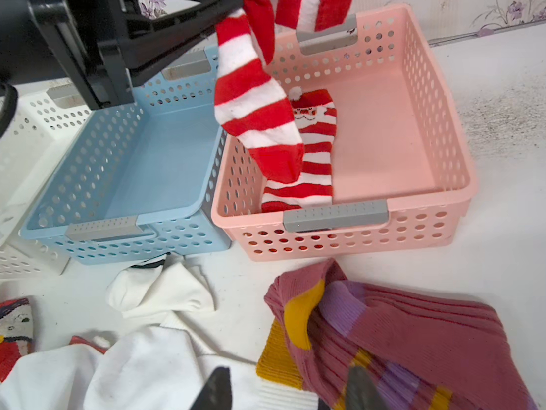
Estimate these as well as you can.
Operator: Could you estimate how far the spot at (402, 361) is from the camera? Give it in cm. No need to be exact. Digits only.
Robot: 22
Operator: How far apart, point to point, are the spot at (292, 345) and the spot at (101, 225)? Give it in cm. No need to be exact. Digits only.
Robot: 21
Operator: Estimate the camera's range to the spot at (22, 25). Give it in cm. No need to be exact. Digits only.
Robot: 15
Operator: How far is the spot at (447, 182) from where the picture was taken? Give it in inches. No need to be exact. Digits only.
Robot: 12
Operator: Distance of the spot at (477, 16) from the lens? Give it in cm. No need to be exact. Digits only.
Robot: 48
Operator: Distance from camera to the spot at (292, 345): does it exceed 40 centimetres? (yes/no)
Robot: No
